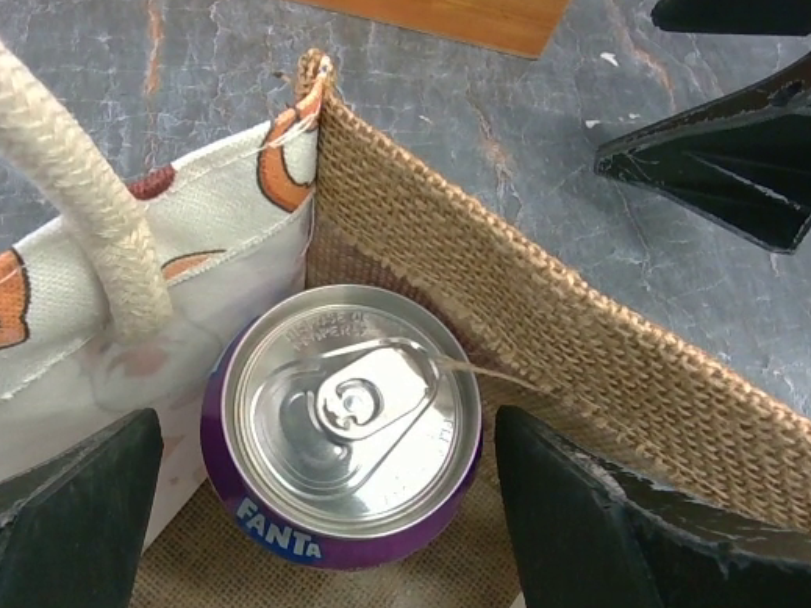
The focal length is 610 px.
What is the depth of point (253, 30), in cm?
30.4
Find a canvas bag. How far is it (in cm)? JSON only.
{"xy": [14, 369], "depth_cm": 10.4}
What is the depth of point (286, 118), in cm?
10.2
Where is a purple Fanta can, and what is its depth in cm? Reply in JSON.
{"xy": [341, 439], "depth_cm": 12.5}
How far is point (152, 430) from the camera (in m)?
0.142
